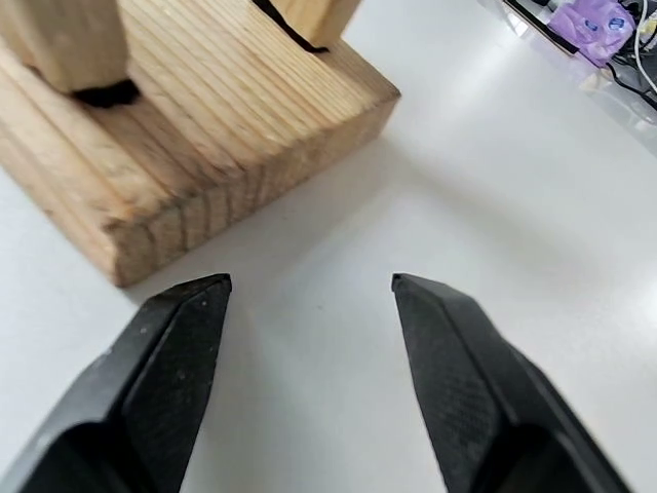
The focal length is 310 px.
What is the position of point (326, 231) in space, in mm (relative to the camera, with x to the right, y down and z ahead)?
(2, -13, 123)

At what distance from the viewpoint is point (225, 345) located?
0.299ft

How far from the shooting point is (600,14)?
1.553ft

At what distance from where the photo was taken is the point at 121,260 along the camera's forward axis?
81 millimetres

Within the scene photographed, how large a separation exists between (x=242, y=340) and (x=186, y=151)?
57 millimetres

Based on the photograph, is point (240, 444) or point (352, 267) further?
point (352, 267)

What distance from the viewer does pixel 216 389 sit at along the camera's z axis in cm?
8.5

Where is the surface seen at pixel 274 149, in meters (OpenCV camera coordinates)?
(-0.016, -0.038, 0.104)

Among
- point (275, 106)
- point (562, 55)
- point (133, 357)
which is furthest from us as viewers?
point (562, 55)

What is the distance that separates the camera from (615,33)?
470 mm

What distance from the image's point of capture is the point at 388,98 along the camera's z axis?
15.0 cm

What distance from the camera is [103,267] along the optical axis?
3.34 inches

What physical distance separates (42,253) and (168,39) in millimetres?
86

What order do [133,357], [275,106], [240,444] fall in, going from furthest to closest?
[275,106], [240,444], [133,357]

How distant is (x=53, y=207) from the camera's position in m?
0.082

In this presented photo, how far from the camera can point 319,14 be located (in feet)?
0.439

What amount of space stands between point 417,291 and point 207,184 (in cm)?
6.5

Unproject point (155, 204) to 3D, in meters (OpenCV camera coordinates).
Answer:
(-0.042, -0.015, 0.078)

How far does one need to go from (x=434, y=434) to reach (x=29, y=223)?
0.119 metres

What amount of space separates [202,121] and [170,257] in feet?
0.140

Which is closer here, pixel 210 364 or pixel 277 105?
pixel 210 364

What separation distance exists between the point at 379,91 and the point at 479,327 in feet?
0.416
